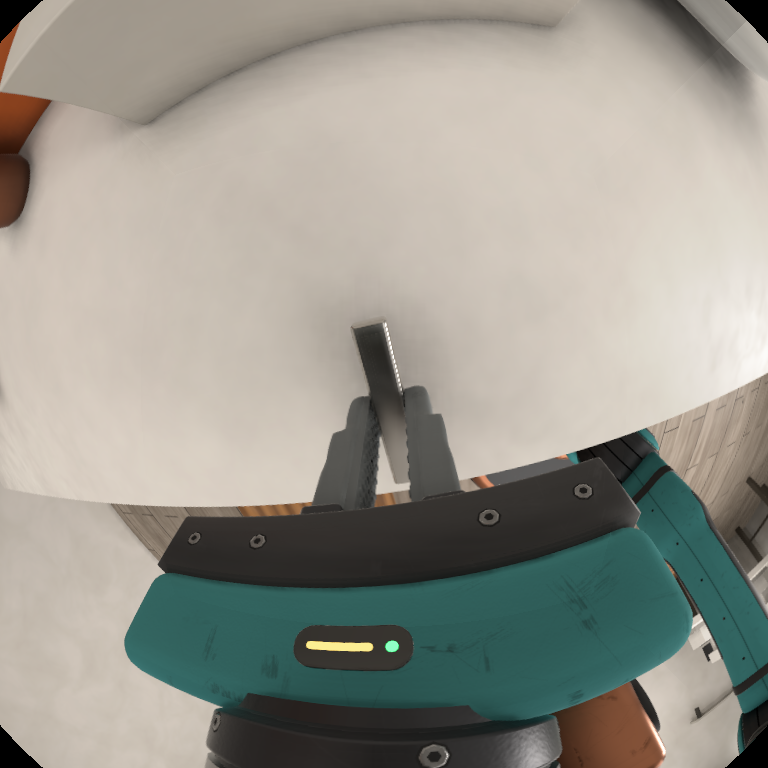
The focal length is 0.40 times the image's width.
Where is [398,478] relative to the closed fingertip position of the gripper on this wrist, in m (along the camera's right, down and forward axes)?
(0.004, 0.038, 0.009)

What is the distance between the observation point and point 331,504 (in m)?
0.081

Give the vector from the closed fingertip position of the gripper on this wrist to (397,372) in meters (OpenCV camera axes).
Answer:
(0.002, -0.017, -0.016)

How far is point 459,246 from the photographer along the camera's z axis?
15.1cm

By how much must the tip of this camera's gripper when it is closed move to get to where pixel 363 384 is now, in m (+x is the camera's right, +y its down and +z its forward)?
(-0.016, -0.012, 0.034)

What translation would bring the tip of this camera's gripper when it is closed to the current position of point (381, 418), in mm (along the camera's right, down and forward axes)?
(-5, 4, -7)

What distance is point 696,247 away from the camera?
0.429ft

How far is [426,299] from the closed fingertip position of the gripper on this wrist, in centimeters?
6.2

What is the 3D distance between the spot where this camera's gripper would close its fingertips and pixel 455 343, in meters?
0.056

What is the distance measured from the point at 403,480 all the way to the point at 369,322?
0.086m

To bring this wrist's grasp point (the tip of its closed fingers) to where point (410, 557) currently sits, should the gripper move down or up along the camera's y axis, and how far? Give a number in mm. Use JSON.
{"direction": "down", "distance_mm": 19}

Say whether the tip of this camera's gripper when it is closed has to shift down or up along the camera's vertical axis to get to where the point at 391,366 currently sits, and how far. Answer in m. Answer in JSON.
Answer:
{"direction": "up", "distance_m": 0.020}

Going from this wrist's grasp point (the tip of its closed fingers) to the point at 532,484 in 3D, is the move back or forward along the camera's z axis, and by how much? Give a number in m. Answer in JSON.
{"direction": "back", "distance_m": 0.094}

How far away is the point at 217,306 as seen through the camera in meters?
0.167

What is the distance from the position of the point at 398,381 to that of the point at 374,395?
1.3 cm

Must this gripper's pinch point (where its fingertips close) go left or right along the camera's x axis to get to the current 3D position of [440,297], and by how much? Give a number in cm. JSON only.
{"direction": "right", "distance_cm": 2.7}

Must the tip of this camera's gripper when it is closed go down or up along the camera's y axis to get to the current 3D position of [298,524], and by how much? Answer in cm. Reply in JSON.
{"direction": "down", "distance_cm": 2.0}

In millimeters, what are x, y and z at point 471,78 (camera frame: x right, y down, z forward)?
(48, -169, 107)

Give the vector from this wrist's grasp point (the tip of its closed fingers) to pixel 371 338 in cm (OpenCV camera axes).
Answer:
(-0.9, -3.1, -2.3)

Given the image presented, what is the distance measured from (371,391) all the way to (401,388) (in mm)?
14
